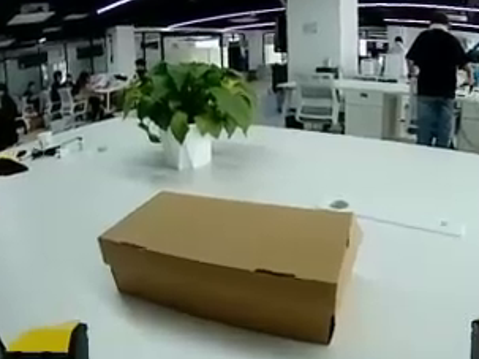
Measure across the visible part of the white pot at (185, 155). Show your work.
True span ≈ 13.4 cm
Opposite edges: (163, 151), (210, 145)
Apparent span = √((210 − 163)² + (151 − 145)²) = 47 px
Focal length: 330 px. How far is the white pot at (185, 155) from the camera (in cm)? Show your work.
Depth = focal length × true span / apparent span = 330 × 13.4 / 47 = 94.1 cm
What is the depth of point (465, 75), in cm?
257.4
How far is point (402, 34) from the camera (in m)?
5.717
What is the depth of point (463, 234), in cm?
52.4
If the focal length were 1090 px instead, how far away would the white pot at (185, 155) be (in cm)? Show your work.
Depth = focal length × true span / apparent span = 1090 × 13.4 / 47 = 310.8 cm
